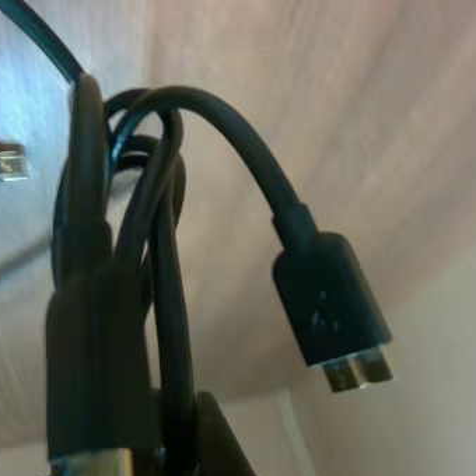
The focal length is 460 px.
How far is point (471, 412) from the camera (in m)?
0.491
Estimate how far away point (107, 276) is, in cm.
7.1
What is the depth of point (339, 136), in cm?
27.5
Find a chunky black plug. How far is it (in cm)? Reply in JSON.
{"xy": [340, 329], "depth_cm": 8.1}
